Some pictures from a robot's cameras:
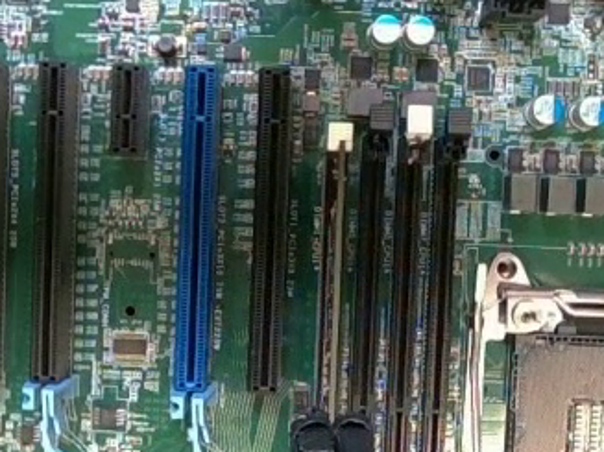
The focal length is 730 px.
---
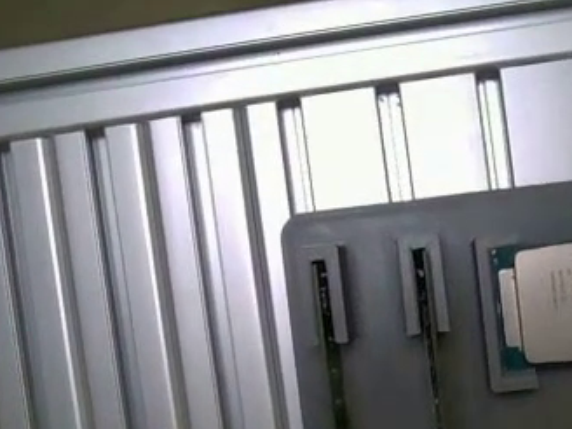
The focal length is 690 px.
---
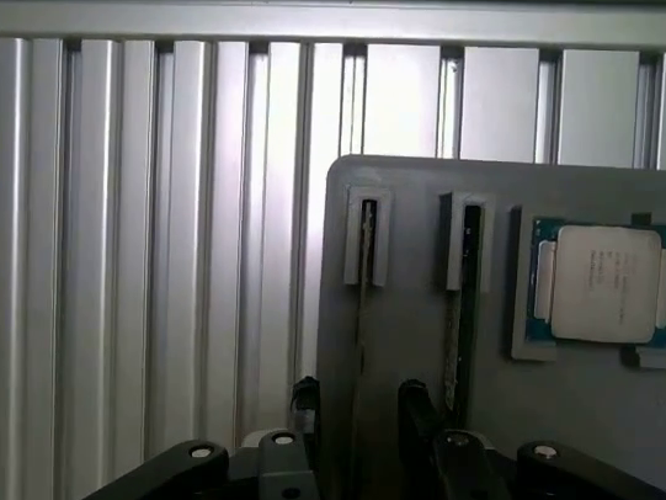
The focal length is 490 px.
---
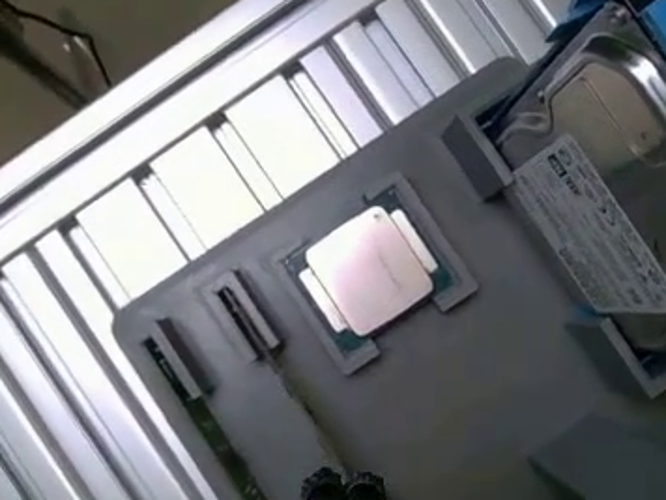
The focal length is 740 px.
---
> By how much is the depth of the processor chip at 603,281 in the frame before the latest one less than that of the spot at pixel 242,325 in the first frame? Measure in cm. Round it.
3
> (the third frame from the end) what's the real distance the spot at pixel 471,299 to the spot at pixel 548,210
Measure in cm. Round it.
4
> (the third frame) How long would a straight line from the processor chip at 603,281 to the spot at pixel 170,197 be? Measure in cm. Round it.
17
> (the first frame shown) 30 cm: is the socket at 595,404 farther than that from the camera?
nope
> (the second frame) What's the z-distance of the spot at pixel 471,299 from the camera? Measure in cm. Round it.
25
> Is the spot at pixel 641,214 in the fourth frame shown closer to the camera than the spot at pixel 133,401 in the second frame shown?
yep
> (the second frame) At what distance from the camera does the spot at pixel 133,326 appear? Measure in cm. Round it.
28
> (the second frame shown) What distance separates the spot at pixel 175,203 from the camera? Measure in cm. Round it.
28
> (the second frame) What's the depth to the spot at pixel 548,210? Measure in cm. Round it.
25
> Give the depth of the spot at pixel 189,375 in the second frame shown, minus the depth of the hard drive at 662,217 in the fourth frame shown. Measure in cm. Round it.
8
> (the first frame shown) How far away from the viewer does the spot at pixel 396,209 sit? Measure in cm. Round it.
20
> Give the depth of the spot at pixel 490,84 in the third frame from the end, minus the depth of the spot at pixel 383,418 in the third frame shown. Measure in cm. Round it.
8
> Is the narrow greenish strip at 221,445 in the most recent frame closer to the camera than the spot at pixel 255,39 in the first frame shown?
nope
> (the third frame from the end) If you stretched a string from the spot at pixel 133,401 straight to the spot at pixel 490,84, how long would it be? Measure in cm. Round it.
19
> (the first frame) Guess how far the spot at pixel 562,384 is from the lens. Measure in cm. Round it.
21
